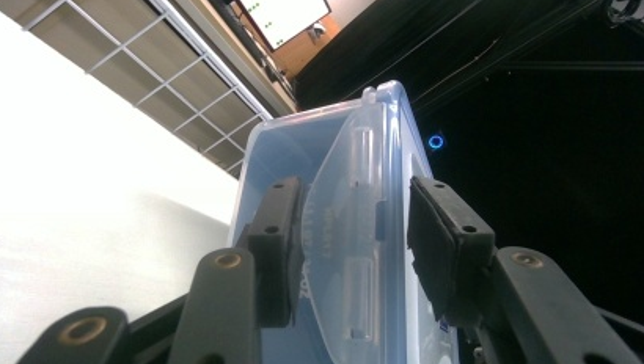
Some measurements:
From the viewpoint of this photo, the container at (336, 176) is 11.7 cm away.
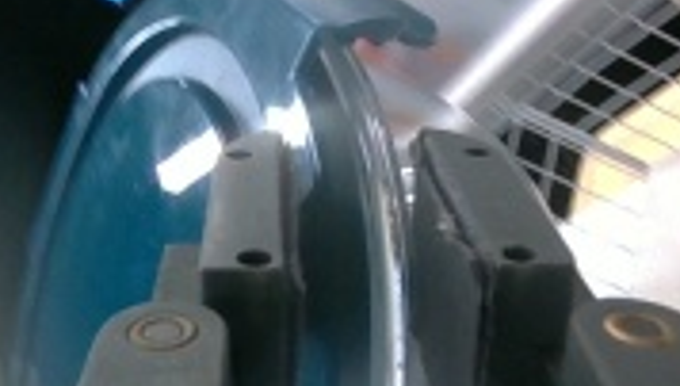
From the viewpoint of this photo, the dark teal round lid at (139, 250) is 21.3 cm away.
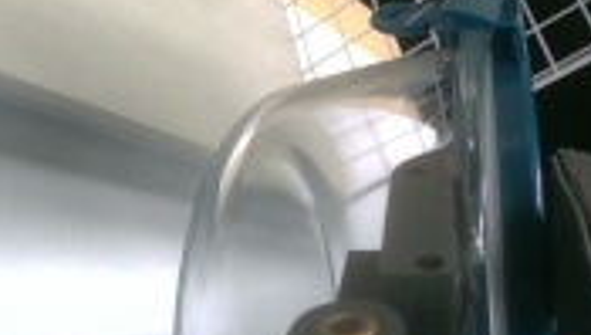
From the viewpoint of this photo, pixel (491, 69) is 10.7 cm away.
